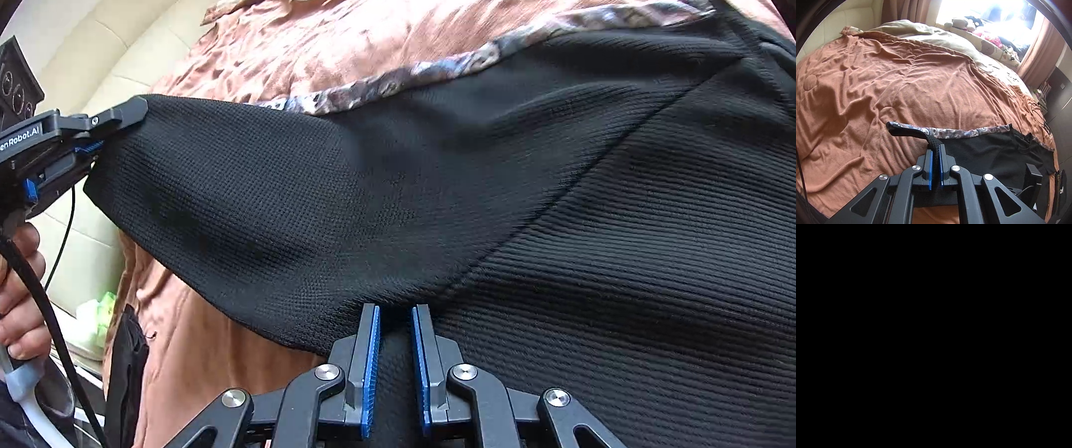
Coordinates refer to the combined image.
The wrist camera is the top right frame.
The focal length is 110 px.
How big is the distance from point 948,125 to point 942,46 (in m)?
0.489

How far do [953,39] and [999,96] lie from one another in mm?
536

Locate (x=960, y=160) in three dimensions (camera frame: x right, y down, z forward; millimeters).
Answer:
(66, 105, 250)

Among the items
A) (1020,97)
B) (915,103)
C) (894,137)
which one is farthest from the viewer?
(1020,97)

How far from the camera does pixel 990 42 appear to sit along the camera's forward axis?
96.0 centimetres

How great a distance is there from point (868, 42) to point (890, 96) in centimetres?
35.8

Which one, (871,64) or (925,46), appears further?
(925,46)

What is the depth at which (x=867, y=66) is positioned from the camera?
0.315 metres

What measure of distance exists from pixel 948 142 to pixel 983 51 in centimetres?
136.5

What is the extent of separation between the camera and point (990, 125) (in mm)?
347

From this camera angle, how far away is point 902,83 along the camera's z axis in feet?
1.102

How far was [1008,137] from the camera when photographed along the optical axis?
329 millimetres

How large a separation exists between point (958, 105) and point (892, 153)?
249mm

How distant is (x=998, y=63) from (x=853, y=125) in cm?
136.8

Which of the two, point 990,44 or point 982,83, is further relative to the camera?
point 990,44

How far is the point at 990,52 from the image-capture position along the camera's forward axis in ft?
3.443

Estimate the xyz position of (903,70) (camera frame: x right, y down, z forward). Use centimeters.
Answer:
(-12.4, -19.6, 38.1)

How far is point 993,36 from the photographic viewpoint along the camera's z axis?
960mm

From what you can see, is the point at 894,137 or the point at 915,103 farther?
the point at 915,103

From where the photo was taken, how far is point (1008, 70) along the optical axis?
3.104ft

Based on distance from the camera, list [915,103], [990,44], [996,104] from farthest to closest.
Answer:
[990,44], [996,104], [915,103]

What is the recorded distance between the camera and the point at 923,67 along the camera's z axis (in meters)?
0.431

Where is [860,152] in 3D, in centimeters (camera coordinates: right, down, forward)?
(-17.5, 8.1, 19.8)
